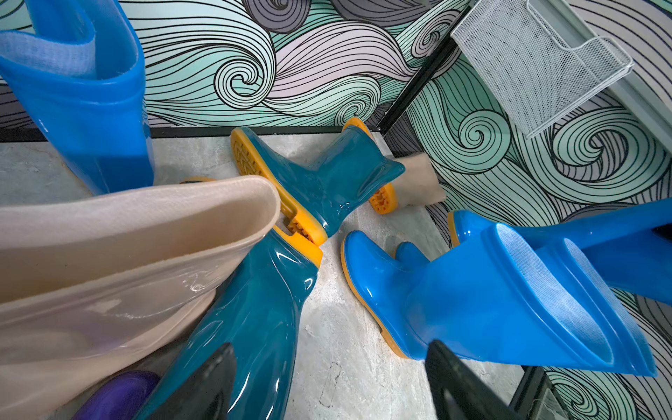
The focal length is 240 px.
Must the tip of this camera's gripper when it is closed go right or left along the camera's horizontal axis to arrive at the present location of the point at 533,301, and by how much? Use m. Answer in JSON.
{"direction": "right", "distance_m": 0.200}

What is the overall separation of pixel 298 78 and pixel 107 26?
0.405m

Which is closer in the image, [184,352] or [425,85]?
[184,352]

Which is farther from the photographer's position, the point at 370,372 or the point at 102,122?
the point at 370,372

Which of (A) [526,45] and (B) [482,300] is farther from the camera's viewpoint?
(A) [526,45]

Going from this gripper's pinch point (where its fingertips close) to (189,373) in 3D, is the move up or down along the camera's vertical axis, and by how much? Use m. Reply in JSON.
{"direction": "down", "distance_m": 0.100}

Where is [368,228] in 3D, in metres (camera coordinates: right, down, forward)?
(0.086, 0.031, 0.547)

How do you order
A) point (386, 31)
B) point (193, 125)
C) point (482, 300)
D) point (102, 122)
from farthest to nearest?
1. point (386, 31)
2. point (193, 125)
3. point (482, 300)
4. point (102, 122)

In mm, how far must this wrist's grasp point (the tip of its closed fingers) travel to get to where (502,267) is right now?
232

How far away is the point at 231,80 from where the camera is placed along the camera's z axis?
1.438 feet

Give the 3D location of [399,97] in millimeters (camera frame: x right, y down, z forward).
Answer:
(208, -336, 725)

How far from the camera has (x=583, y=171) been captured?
1.573ft

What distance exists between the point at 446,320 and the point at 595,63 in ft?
1.493

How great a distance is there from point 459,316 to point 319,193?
0.277 meters

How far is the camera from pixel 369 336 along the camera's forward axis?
43.2 cm

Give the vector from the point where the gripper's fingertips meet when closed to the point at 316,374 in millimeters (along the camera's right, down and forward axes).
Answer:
(-23, 180, 267)

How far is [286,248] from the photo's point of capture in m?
0.355

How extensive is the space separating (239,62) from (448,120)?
0.542 m

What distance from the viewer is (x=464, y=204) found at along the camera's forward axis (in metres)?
0.676

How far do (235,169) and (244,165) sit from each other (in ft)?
0.164

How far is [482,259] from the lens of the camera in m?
0.262

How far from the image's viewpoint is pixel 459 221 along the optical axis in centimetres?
29.7

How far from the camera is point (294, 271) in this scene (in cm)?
35.4

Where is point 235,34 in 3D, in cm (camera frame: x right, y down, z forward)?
(-15.6, -27.1, 38.0)

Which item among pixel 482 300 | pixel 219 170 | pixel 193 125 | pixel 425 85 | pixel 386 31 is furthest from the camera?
pixel 425 85

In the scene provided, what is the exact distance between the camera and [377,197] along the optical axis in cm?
56.8

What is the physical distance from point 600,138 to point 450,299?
0.456 metres
